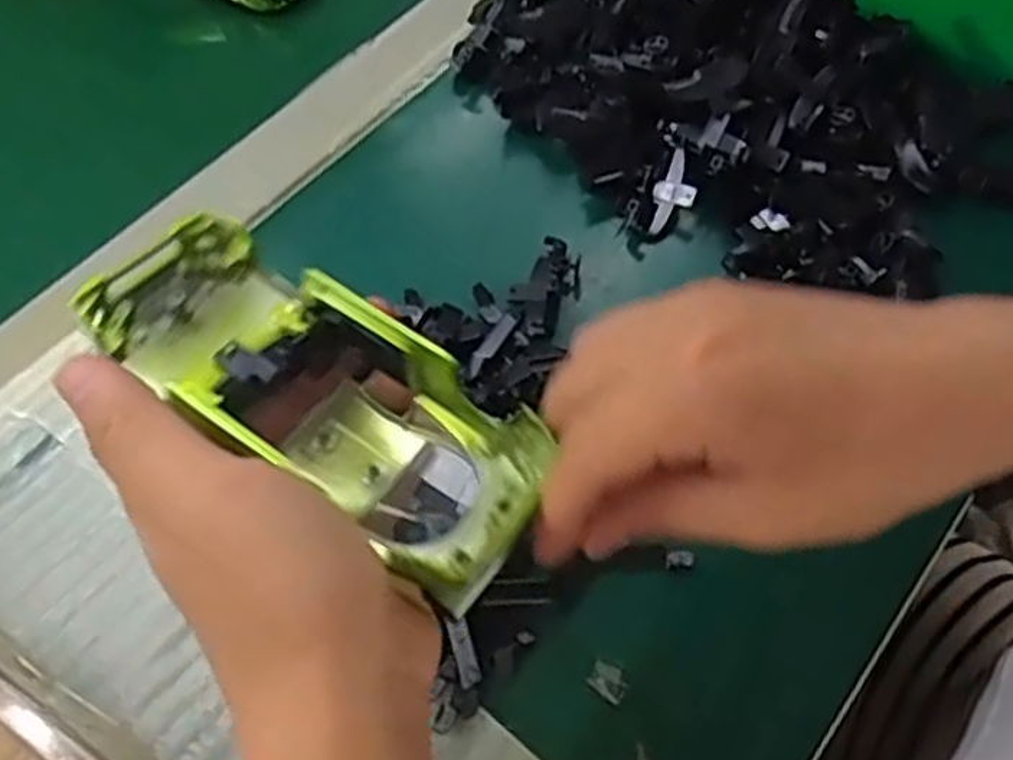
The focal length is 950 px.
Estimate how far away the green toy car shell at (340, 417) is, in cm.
26.7
